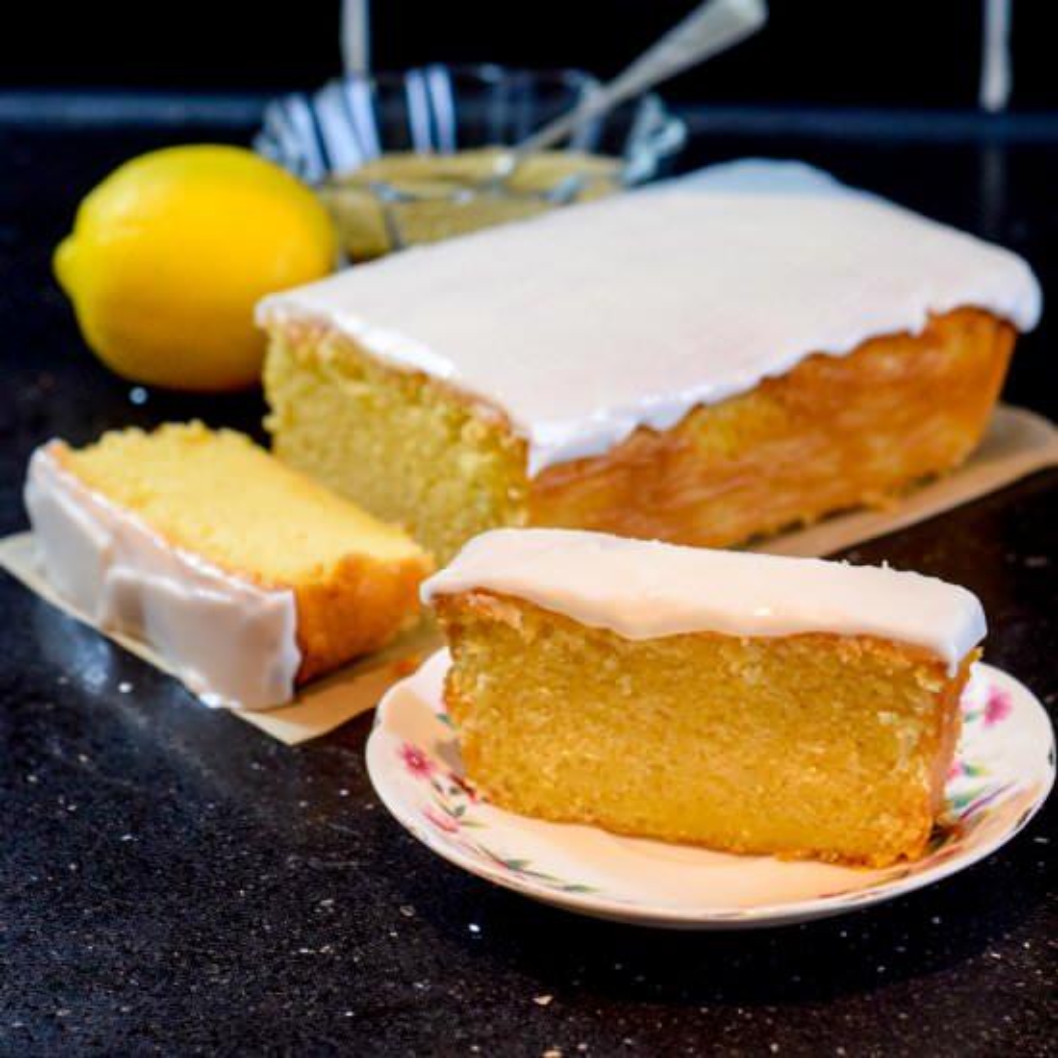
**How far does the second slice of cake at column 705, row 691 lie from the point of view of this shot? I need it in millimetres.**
610mm

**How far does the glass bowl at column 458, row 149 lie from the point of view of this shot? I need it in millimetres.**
948mm

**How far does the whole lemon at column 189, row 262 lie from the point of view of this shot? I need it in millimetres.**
808mm

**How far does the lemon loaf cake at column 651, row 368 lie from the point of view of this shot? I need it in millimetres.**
723mm

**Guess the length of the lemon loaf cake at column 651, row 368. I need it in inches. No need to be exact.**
7in

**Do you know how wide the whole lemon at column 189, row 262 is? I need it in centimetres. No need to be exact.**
6cm

